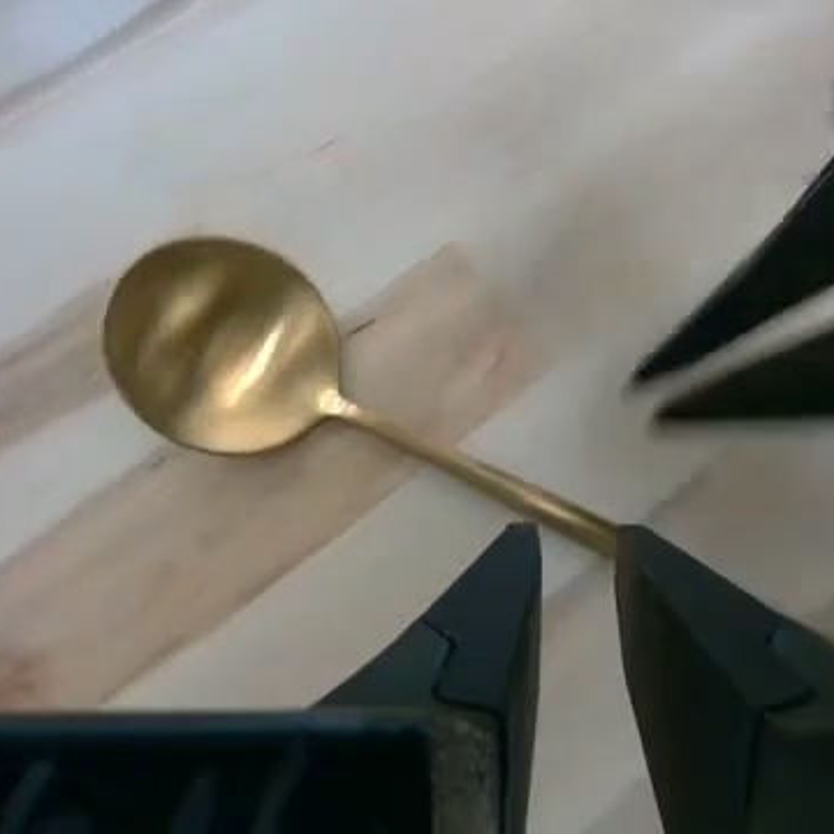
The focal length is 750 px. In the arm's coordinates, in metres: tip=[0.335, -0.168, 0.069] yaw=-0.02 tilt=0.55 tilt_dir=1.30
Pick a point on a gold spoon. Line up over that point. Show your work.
Gold spoon: at (218, 323)
Where the gripper would land: (505, 558)
Gap right in the picture ≈ -0.072 m
Gap up in the picture ≈ 0.057 m
Picture right, in the arm's axes = (cos(yaw), sin(yaw)) = (cos(-0.02), sin(-0.02)) = (1.000, -0.020)
Picture up, in the arm's axes = (-sin(yaw), cos(yaw)) = (0.020, 1.000)
Move = gap right × picture right + gap up × picture up = -0.072 × (1.000, -0.020) + 0.057 × (0.020, 1.000) = (-0.071, 0.058) m
Target = tip + move = (0.335, -0.168) + (-0.071, 0.058) = (0.264, -0.110) m
Distance to move = √((-0.071)² + 0.058²) = 0.092 m
Lined up before the move (within 0.02 m)? 0.092 ≥ 0.02, so no
